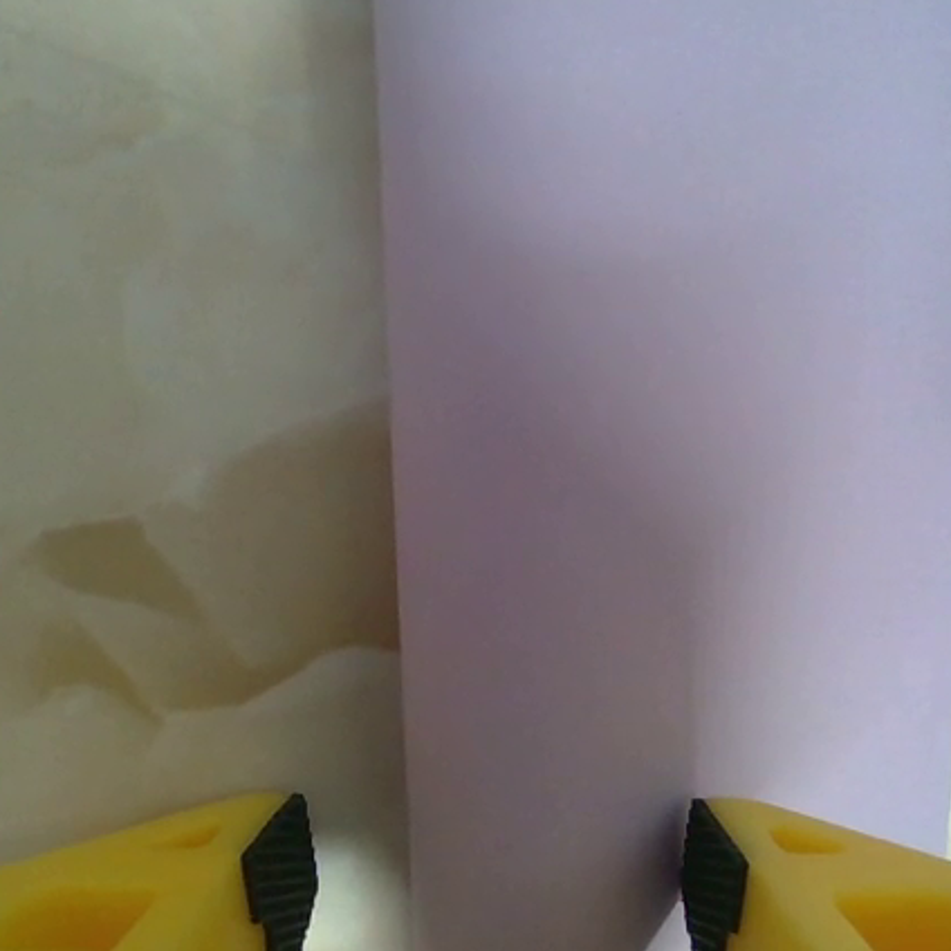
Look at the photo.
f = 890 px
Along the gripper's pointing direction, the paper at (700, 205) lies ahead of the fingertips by 3.2cm.
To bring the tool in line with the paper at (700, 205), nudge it right.
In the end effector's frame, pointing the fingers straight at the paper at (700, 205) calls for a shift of 2.2cm to the right and 6.0cm up.
